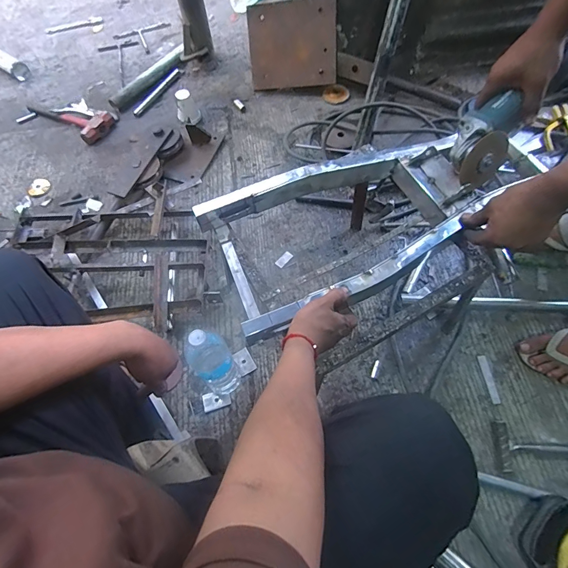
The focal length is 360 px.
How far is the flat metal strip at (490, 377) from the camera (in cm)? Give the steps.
Opposite edges: (481, 355), (498, 405)
True size ≈ 11.9 cm
Size in the image = √((498 − 481)² + (405 − 355)²) = 53 px
Distance from the camera = focal length × true size / size in the image = 360 × 11.9 / 53 = 80.8 cm
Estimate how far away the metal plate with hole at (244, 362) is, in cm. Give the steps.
Opposite edges: (238, 351), (250, 373)
True size ≈ 6.1 cm
Size in the image = √((250 − 238)² + (373 − 351)²) = 25 px
Distance from the camera = focal length × true size / size in the image = 360 × 6.1 / 25 = 87.8 cm
